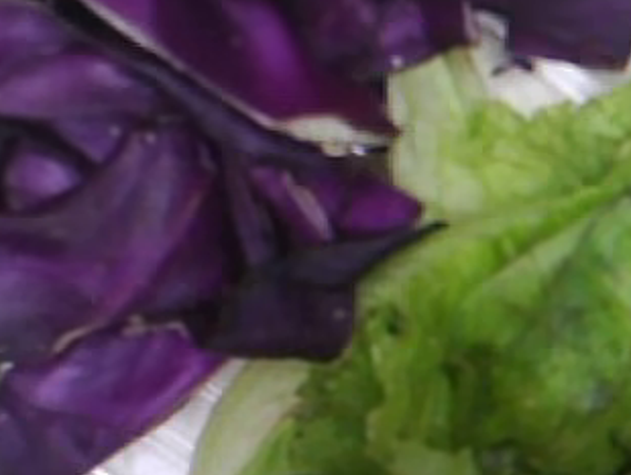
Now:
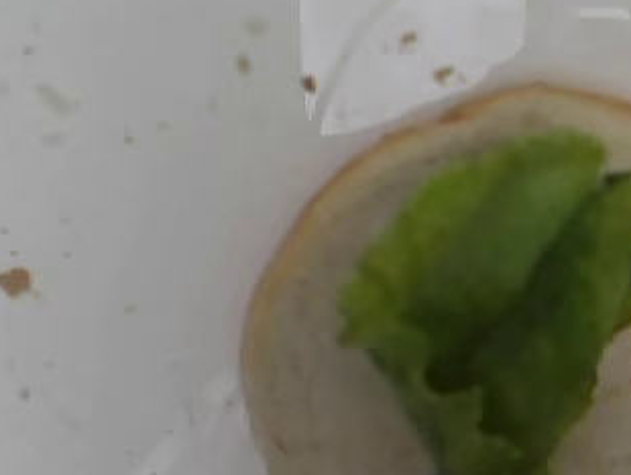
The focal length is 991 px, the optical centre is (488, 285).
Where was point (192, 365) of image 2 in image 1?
out of view
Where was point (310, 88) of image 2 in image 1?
out of view
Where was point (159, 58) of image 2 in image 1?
out of view
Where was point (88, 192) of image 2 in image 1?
out of view
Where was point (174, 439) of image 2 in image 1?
out of view
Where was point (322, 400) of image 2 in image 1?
out of view
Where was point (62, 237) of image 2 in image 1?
out of view
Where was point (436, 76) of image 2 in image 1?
out of view
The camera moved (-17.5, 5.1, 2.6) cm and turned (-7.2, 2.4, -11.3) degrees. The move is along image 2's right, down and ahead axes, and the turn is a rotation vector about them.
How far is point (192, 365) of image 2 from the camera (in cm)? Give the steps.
Same point in image 1: out of view, so can't triangulate
Estimated depth ≈ 16.7 cm
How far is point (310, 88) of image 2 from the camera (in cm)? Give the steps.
Same point in image 1: out of view, so can't triangulate
Estimated depth ≈ 14.8 cm
